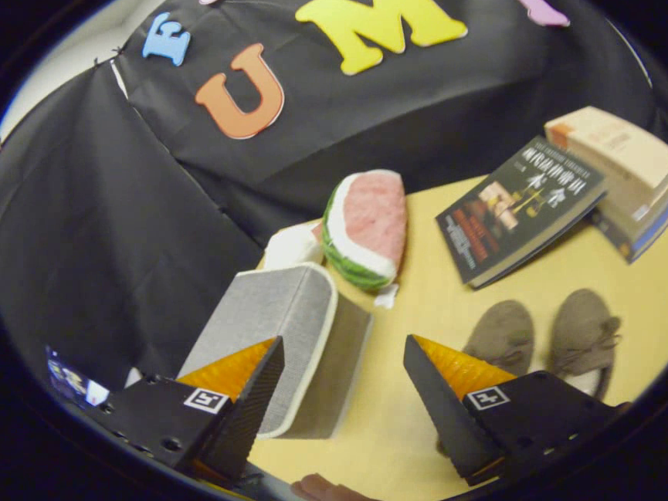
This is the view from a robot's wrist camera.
Operator: If the watermelon-slice plush and the dark book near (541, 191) swapped places, which one would move rightward in the picture, the watermelon-slice plush or the dark book?
Robot: The watermelon-slice plush
Operator: Suppose someone rolled the watermelon-slice plush directly at the dark book. Would it head toward the left or right of the photo?
Robot: Right
